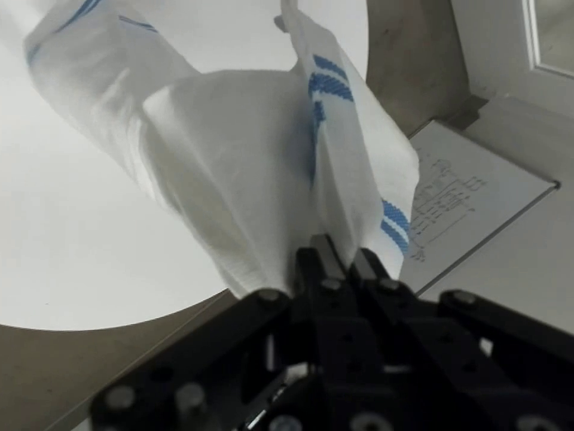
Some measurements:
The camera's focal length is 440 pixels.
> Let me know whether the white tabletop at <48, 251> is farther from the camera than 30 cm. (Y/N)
Y
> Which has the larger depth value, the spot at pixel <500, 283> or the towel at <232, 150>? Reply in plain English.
Of the spot at pixel <500, 283> and the towel at <232, 150>, the camera is farther from the spot at pixel <500, 283>.
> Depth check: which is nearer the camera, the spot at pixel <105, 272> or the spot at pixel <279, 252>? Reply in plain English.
The spot at pixel <105, 272> and the spot at pixel <279, 252> differ in depth, and the closer of them is the spot at pixel <279, 252>.
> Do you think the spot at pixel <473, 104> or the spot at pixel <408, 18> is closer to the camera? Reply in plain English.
In the comparison between the spot at pixel <473, 104> and the spot at pixel <408, 18>, the closer to the camera is the spot at pixel <408, 18>.
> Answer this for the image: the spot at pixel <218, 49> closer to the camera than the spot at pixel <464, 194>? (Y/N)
Y
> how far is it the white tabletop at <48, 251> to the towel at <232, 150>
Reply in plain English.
Measured point to point, the white tabletop at <48, 251> and the towel at <232, 150> are 68.1 cm apart.
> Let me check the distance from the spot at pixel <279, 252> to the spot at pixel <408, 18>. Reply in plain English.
The distance separating the spot at pixel <279, 252> and the spot at pixel <408, 18> is roughly 169.2 cm.
